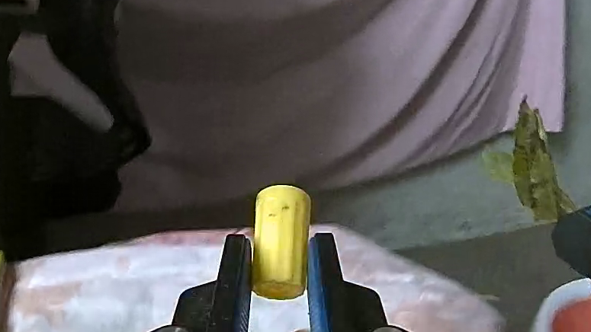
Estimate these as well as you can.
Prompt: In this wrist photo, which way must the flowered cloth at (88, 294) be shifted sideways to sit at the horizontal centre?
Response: Right.

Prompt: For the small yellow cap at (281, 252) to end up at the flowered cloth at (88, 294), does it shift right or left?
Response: Left.

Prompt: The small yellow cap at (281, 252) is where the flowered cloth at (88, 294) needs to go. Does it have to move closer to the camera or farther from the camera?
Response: Closer.

